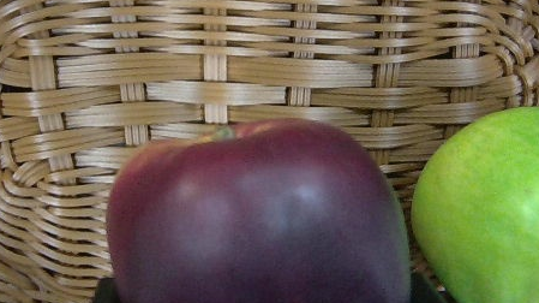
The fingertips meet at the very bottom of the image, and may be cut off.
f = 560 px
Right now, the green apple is 84 millimetres from the gripper tips.
